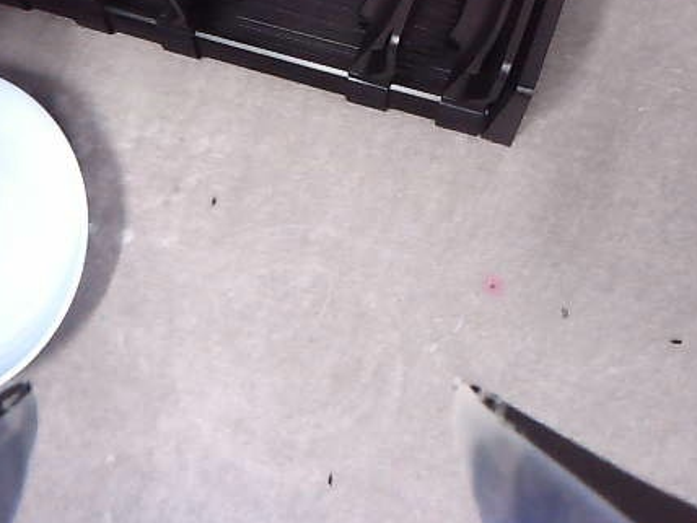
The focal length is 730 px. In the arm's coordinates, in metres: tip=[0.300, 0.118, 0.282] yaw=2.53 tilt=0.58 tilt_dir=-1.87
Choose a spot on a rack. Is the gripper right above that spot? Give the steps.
Rack: pixel (412, 0)
Going straight down, the gripper lands at: (354, 396)
Error right in the picture ≈ 0.035 m
Error up in the picture ≈ 0.193 m
Picture right, in the arm's axes = (cos(yaw), sin(yaw)) = (cos(2.53), sin(2.53)) = (-0.819, 0.574)
Picture up, in the arm's axes = (-sin(yaw), cos(yaw)) = (-0.574, -0.819)
Move = error right × picture right + error up × picture up = 0.035 × (-0.819, 0.574) + 0.193 × (-0.574, -0.819) = (-0.139, -0.138) m
Target = tip + move = (0.300, 0.118) + (-0.139, -0.138) = (0.161, -0.020) m
Length of the move = √((-0.139)² + (-0.138)²) = 0.196 m
Lined up (within 0.02 m)? 0.196 ≥ 0.02, so no
